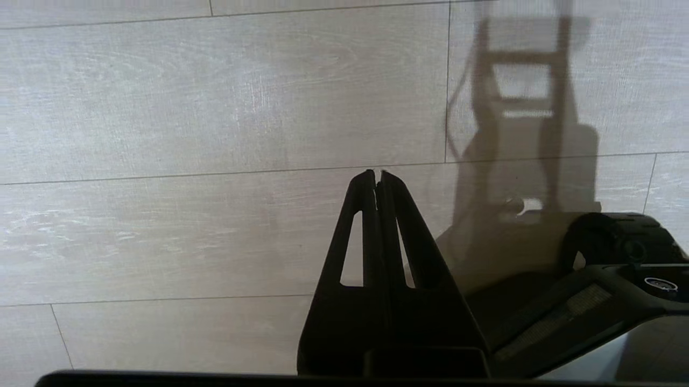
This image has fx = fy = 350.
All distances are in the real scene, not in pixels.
**Calculate the distance from point (x=616, y=339) to point (x=648, y=100).**
Somewhere around 0.342 meters.

**What distance separates point (x=350, y=43) from point (x=162, y=122)?**
Close to 0.265 meters.

**Figure out whether point (x=648, y=100) or point (x=98, y=225) is nearer the camera.**
It's point (x=648, y=100).

**Which of point (x=350, y=43) or point (x=616, y=339) is the shorter distance from the camera?**
The nearer one is point (x=616, y=339).

**From where this photo was taken, how far away is point (x=162, y=122)?**
Somewhere near 0.462 meters.

**Distance of point (x=16, y=221) from camera < 1.3 meters? Reply YES or NO.**
YES

**Depth estimate for point (x=564, y=35), please.**
Around 0.420 meters.

**Find the real distance, not the image one, between point (x=98, y=225) and point (x=564, y=35).**
~0.677 meters

